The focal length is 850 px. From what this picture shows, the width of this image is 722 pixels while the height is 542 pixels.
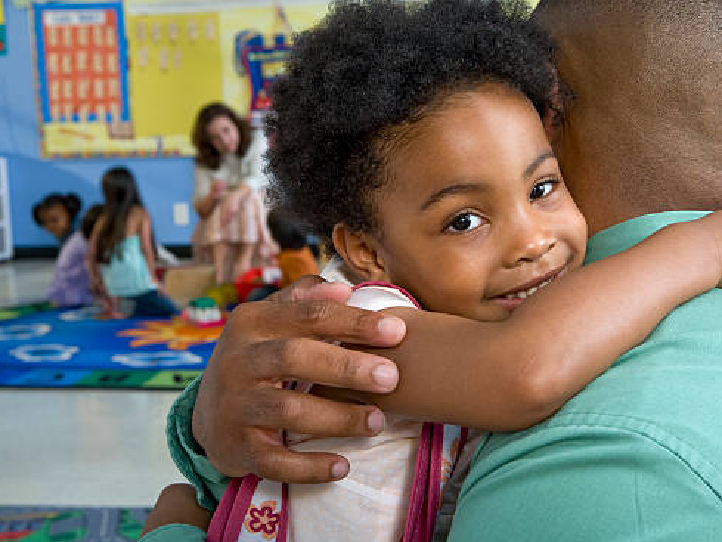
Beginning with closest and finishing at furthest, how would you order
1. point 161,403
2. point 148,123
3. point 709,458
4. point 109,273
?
point 709,458 → point 161,403 → point 109,273 → point 148,123

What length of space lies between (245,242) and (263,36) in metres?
2.37

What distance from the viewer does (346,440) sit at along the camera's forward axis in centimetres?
78

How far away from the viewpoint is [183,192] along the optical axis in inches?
280

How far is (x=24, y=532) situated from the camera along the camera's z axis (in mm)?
2168

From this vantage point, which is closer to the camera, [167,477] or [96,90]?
[167,477]

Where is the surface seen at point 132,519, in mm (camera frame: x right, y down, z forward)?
(-596, 646, 2216)

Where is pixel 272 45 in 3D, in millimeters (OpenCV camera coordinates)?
(-711, -1815, 6844)

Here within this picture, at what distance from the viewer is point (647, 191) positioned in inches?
32.4

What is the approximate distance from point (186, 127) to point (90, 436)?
452 centimetres

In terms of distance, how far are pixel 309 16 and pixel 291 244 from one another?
113 inches

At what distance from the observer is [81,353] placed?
158 inches

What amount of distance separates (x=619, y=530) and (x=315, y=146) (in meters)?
0.58

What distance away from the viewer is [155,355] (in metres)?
3.94

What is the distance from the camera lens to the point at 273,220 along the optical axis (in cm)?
476

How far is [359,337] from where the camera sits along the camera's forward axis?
706mm

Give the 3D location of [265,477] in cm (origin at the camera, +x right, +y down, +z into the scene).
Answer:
(-9, 19, 79)

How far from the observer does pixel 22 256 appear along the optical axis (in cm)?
743

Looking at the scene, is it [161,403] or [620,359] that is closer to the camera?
[620,359]

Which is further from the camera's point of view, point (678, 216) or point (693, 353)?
point (678, 216)

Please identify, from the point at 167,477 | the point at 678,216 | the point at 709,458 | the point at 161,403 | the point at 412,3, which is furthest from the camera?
the point at 161,403

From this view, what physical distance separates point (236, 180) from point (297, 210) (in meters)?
4.38

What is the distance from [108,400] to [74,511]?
1014mm
